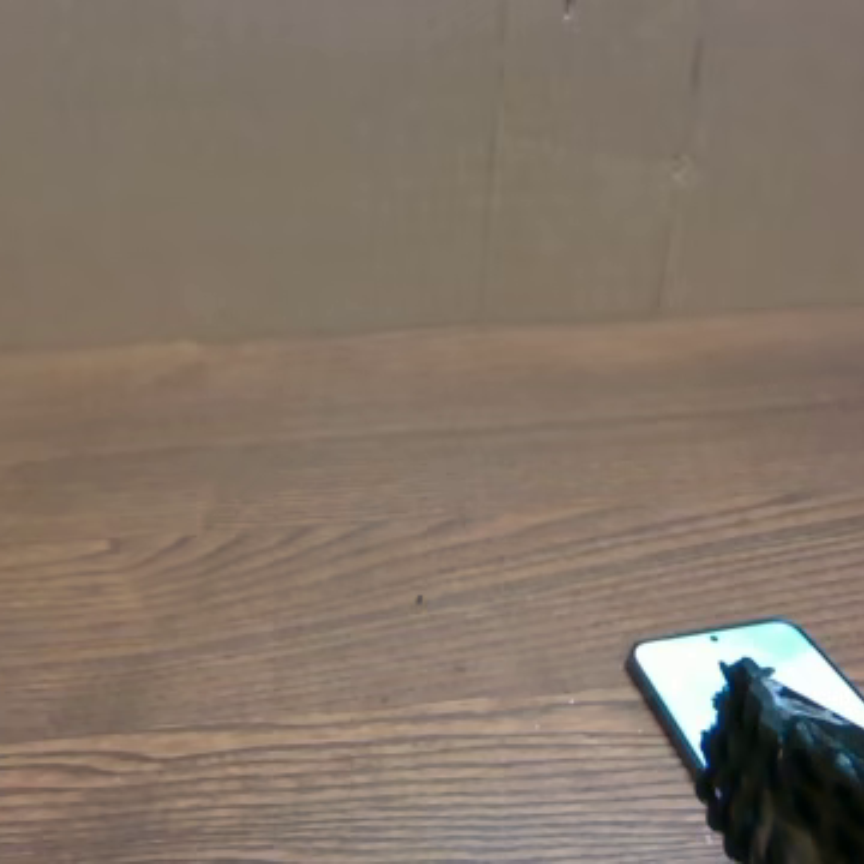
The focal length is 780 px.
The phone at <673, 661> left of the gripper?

no

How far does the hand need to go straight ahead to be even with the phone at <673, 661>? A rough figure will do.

17 centimeters

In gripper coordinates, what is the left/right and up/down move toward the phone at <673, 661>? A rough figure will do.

13 centimeters right and 14 centimeters down

